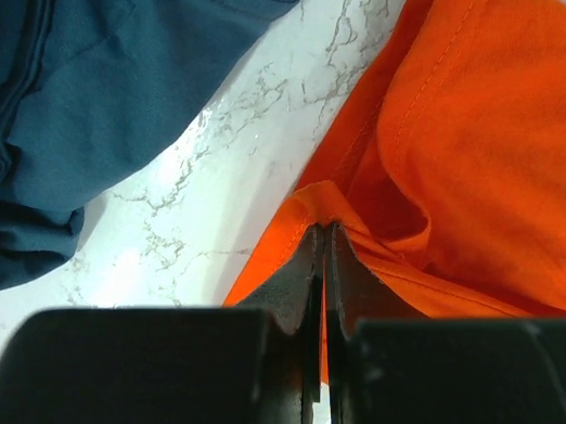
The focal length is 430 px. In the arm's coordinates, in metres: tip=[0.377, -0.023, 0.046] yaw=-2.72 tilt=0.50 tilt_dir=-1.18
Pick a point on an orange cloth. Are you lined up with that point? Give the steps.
Orange cloth: pixel (490, 166)
Spot straight below the gripper: (324, 218)
Error right in the picture ≈ 0.068 m
Error up in the picture ≈ 0.013 m
Picture right, in the arm's axes = (cos(yaw), sin(yaw)) = (cos(-2.72), sin(-2.72)) = (-0.912, -0.409)
Picture up, in the arm's axes = (-sin(yaw), cos(yaw)) = (0.409, -0.912)
Move = error right × picture right + error up × picture up = 0.068 × (-0.912, -0.409) + 0.013 × (0.409, -0.912) = (-0.057, -0.040) m
New position = tip + move = (0.377, -0.023) + (-0.057, -0.040) = (0.320, -0.063) m
Length of the move = √((-0.057)² + (-0.040)²) = 0.070 m
Lined up (within 0.02 m)? 0.070 ≥ 0.02, so no
